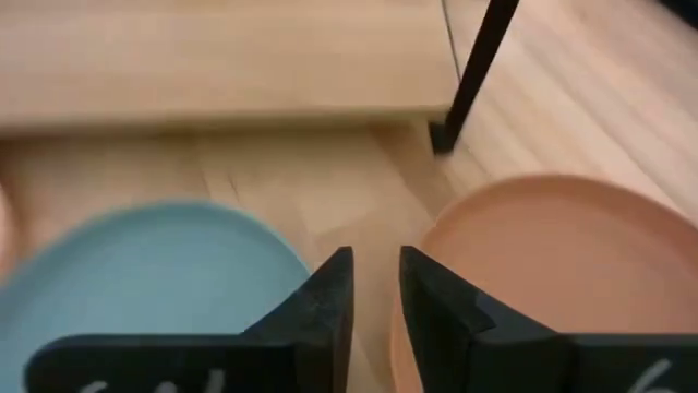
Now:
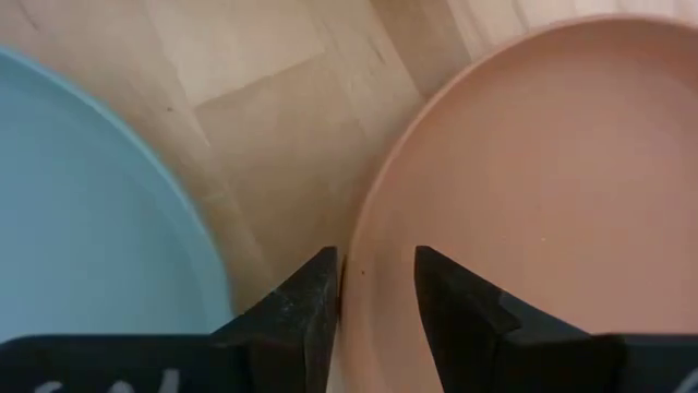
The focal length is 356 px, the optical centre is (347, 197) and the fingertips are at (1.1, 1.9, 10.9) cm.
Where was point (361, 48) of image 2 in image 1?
[401, 204]
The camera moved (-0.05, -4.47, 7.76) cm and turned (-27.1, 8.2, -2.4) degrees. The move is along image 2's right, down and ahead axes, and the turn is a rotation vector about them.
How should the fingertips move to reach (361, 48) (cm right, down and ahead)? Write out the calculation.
In image 1: (401, 204)
Lens distortion: small
Without the rotation = (401, 204) rotated by (27.1, -8.2, 2.4) degrees = (355, 26)
Disparity in y = 26 - 48 = -22 px
Pixels from centre = 26 - 197 = -171 px
Depth = (focal length × move down - pixels from centre × move ahead) / disparity = (356 × (-4.47) - (-171) × 7.76) / (-22) = (-1591.32 - (-1326.96)) / (-22) = -264.36 / (-22) = 12.0 cm
Right of the camera = (x - centre x) × depth / focal length = (361 - 347) × 12.0 / 356 = 0.5 cm
Down from the camera = (y - centre y) × depth / focal length = (48 - 197) × 12.0 / 356 = -5.0 cm
Offset = (right, down, depth) - fingertips = (0.5, -5.0, 12.0) - (1.1, 1.9, 10.9) = (-0.6, -6.9, 1.1) cm
Between the fingers? no
